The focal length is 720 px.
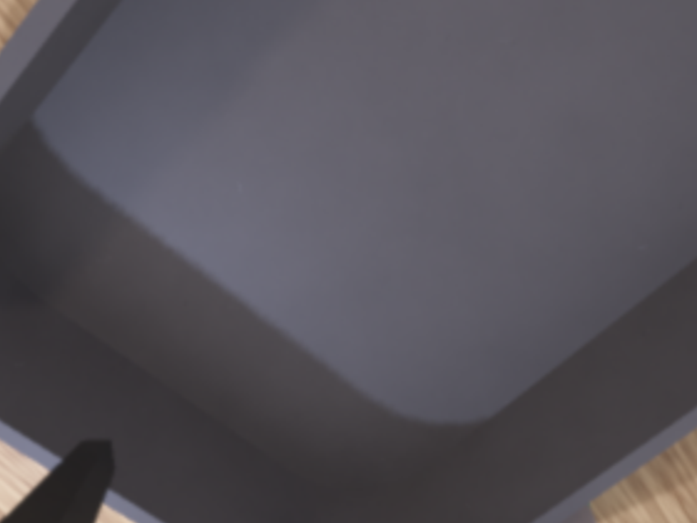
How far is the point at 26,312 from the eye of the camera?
21.3cm

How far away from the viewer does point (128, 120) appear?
19.2cm

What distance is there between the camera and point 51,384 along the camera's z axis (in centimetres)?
20.3

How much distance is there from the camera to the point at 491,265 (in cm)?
21.0

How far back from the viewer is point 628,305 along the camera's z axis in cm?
21.5

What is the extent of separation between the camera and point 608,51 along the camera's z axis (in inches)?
7.02

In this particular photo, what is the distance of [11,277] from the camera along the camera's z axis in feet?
0.705
